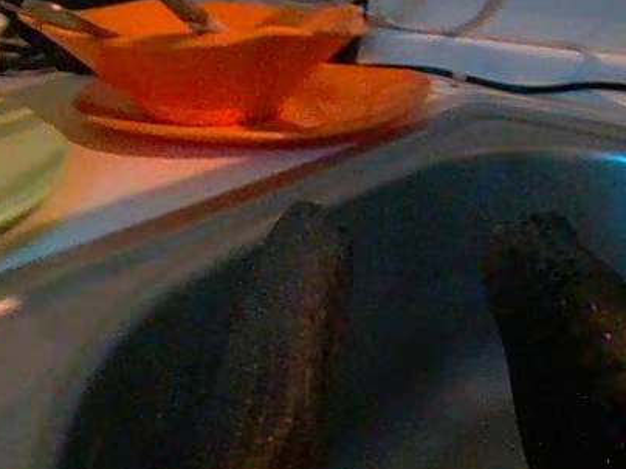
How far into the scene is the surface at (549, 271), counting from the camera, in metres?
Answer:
0.079
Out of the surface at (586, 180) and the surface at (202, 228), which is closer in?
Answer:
surface at (202, 228)
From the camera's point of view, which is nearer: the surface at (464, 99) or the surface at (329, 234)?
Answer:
surface at (329, 234)
